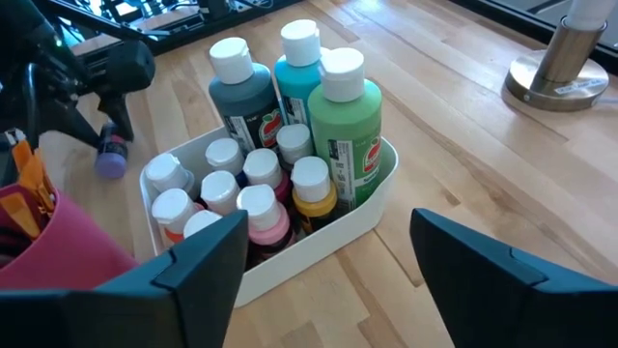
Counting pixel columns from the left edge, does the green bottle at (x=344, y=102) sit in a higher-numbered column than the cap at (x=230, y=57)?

yes

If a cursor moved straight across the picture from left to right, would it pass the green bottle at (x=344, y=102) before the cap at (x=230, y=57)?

no

